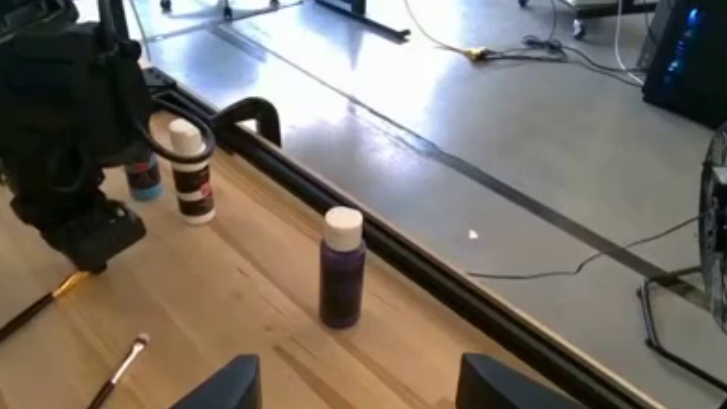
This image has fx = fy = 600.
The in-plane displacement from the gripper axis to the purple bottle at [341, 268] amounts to 1.1 cm right and 9.9 cm down.
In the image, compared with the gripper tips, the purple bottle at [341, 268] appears higher.
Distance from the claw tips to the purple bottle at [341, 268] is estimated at 33.5 cm.
